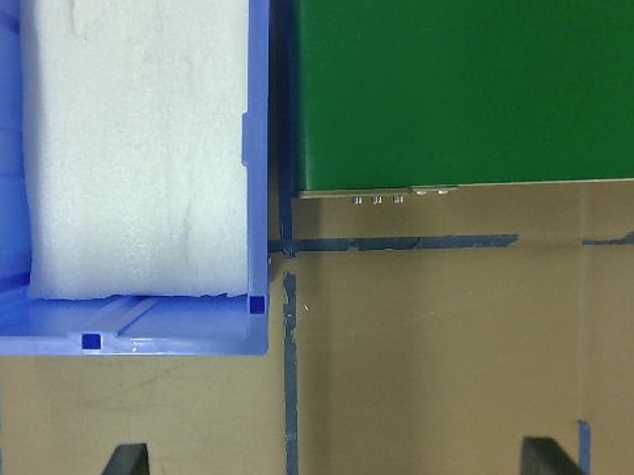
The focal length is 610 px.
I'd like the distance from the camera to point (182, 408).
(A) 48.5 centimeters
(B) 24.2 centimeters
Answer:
A
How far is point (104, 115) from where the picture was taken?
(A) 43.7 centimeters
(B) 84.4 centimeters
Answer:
A
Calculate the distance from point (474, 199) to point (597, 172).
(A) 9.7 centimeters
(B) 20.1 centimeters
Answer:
A
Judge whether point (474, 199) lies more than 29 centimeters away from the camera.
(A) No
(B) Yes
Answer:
B
